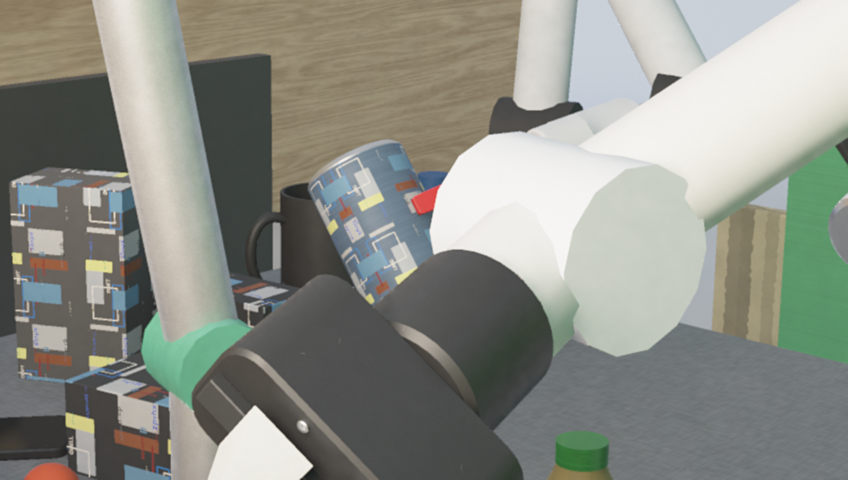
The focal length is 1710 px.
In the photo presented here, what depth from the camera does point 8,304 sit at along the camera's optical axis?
5.574 ft

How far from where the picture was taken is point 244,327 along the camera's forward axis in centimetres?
95.1

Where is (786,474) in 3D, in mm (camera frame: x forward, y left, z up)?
(1211, -256, -166)

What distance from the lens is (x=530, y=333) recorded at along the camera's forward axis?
66.9 cm

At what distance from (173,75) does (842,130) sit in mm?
357

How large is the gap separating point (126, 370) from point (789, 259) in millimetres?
2237

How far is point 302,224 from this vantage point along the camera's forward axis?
5.028 ft

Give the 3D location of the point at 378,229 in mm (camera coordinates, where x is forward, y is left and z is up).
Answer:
(1172, 31, 7)

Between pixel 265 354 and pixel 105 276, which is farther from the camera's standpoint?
pixel 105 276

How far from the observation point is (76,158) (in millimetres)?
1729

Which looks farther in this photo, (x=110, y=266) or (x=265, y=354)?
(x=110, y=266)

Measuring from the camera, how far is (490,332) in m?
0.654

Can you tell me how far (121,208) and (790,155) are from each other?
70.9cm

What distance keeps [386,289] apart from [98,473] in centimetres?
23.7

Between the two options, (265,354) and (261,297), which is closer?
(265,354)

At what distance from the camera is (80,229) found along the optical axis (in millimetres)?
1345

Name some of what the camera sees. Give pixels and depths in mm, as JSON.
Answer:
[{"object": "can", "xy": [374, 215], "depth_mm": 1173}]

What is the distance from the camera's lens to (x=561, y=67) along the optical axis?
1.480 meters
